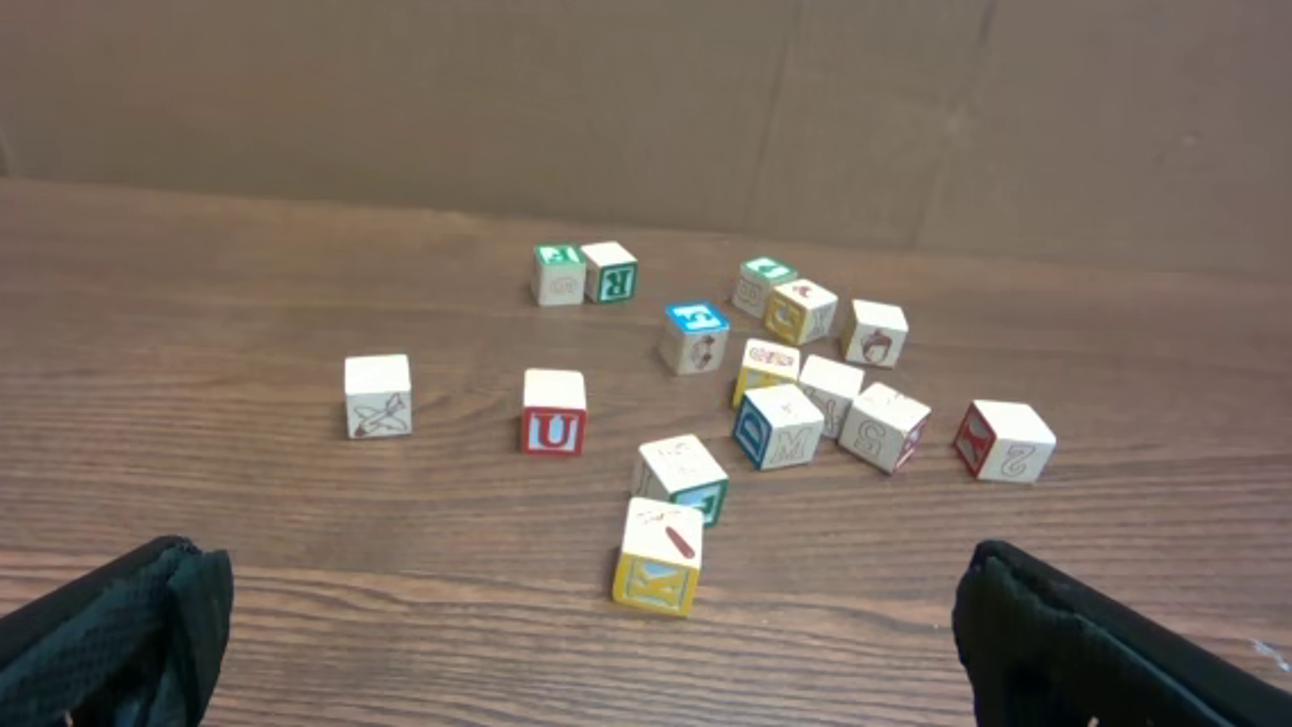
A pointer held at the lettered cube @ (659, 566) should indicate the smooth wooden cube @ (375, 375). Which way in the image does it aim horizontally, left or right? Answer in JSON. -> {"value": "left"}
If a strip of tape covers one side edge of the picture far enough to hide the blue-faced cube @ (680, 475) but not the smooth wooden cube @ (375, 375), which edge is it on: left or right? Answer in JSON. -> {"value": "right"}
